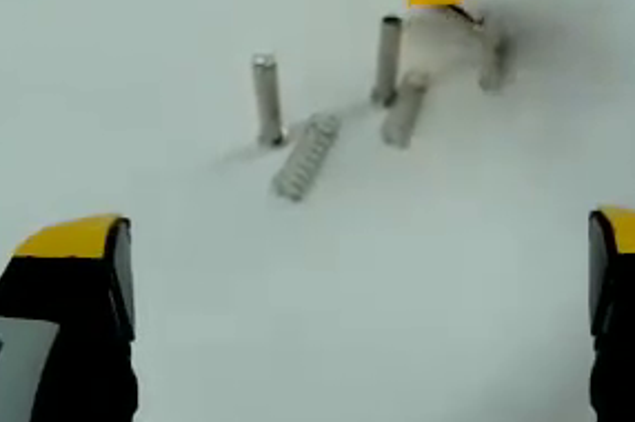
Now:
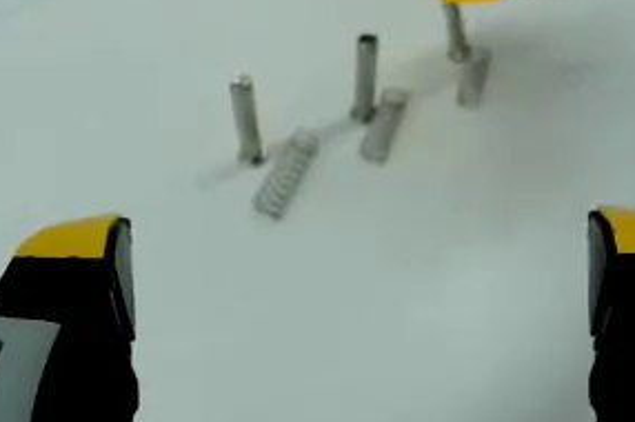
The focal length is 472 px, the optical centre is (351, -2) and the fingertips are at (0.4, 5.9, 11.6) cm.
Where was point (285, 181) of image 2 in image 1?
[306, 163]
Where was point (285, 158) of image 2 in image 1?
[305, 140]
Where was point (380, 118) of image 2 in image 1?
[402, 101]
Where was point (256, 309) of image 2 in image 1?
[274, 294]
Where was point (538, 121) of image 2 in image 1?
[557, 108]
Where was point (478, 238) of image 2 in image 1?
[498, 225]
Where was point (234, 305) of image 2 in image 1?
[251, 290]
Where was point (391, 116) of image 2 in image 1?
[413, 99]
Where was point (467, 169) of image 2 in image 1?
[488, 155]
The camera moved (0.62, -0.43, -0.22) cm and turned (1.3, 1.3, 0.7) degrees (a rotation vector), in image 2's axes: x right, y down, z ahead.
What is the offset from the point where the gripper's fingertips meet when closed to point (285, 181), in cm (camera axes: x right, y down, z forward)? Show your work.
Same point in image 1: (306, 163)
Lens distortion: small
Without the rotation = (306, 163) rotated by (-1.3, -1.3, -0.7) degrees = (297, 176)
Parallax in x = 297 - 285 = 12 px
Pixels from centre = 297 - 351 = -54 px
Depth = (focal length × move right - pixels from centre × move ahead) / parallax = (472 × 0.62 - (-54) × (-0.22)) / 12 = (292.64 - 11.88) / 12 = 280.76 / 12 = 23.4 cm
Right of the camera ≈ -3.5 cm
Down from the camera ≈ 9.6 cm
Offset = (right, down, depth) - fingertips = (-3.5, 9.6, 23.4) - (0.4, 5.9, 11.6) = (-3.9, 3.7, 11.8) cm
Would closing now pinch that exact spot? no
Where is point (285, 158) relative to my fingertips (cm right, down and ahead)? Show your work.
Same point in image 1: (305, 140)
Lens distortion: too large to triangulate
Estimated depth ≈ 25.1 cm
Right of the camera ≈ -3.7 cm
Down from the camera ≈ 8.9 cm
Offset = (right, down, depth) - fingertips = (-3.7, 8.9, 25.1) - (0.4, 5.9, 11.6) = (-4.1, 3.0, 13.5) cm
Would closing now pinch that exact spot? no
